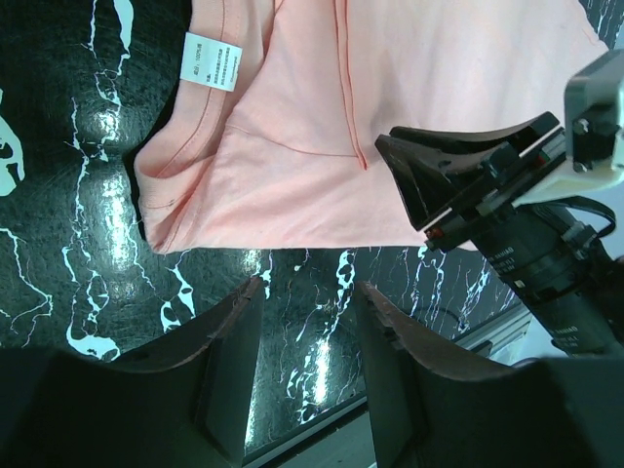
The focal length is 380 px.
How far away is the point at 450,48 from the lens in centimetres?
35.5

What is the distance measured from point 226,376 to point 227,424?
0.013m

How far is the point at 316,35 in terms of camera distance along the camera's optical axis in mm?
257

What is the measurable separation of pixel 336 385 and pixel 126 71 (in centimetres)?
36.7

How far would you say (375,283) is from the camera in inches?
16.15

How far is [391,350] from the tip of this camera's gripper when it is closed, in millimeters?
67

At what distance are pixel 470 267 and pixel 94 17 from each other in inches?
20.49

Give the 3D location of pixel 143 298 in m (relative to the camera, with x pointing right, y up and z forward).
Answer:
(-0.110, -0.040, 0.246)

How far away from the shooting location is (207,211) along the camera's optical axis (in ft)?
0.759

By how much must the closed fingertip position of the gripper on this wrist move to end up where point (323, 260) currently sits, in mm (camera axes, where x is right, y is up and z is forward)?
(11, -2, 194)

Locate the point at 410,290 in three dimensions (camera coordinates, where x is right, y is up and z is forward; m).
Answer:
(0.119, -0.064, 0.463)

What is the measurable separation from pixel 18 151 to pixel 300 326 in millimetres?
250

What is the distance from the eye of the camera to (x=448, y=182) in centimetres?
24.5

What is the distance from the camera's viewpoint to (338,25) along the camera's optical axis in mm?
265

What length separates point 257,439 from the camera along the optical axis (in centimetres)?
37.2

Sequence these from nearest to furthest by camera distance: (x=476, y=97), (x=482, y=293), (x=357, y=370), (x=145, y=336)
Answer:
(x=145, y=336)
(x=476, y=97)
(x=357, y=370)
(x=482, y=293)

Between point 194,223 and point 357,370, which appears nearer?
point 194,223

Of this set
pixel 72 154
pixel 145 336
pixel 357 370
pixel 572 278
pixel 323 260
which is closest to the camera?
pixel 72 154

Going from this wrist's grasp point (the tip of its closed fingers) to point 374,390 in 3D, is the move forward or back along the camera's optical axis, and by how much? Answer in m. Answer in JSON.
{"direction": "back", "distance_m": 0.041}

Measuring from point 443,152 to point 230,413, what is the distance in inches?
8.60

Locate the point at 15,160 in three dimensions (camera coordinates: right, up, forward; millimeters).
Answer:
(-143, 37, 180)

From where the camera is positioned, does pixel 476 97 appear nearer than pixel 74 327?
No

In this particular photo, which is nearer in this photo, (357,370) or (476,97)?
(476,97)

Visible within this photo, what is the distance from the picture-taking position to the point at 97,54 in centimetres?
18.6

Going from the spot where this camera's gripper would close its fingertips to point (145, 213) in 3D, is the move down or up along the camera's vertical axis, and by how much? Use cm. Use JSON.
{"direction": "up", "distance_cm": 3.3}

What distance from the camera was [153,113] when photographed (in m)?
0.212
